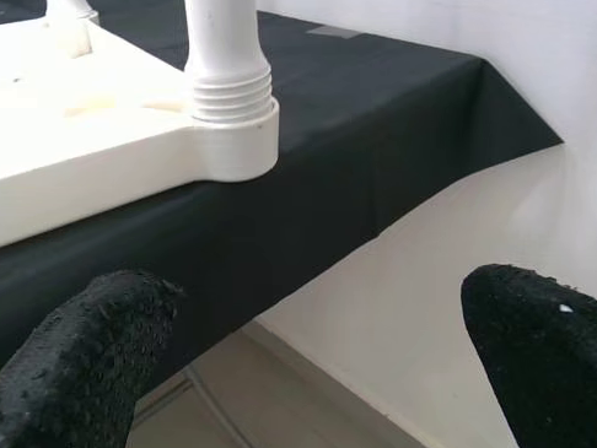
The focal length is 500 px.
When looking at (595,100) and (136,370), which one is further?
(595,100)

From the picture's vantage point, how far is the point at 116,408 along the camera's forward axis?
0.07 meters

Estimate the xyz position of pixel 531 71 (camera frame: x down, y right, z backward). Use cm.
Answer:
(-13.9, 21.3, -47.5)

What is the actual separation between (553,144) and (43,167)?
435mm

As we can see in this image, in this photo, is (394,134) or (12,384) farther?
(394,134)

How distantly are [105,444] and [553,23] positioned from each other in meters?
0.49

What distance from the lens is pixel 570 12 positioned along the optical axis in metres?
0.43

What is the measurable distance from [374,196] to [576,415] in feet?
1.11

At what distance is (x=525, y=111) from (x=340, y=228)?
22.8 centimetres

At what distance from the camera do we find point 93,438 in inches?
2.65

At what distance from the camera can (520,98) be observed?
476 mm

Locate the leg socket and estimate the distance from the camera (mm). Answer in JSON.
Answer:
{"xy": [237, 152], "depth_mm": 284}

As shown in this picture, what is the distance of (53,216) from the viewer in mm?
252

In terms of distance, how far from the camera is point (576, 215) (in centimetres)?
49.7

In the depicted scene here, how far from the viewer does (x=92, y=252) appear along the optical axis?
0.25 metres

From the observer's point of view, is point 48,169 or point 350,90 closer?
point 48,169

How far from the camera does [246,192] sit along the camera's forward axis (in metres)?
0.30

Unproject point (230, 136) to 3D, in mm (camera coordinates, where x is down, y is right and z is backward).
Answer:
(-48, -37, -276)
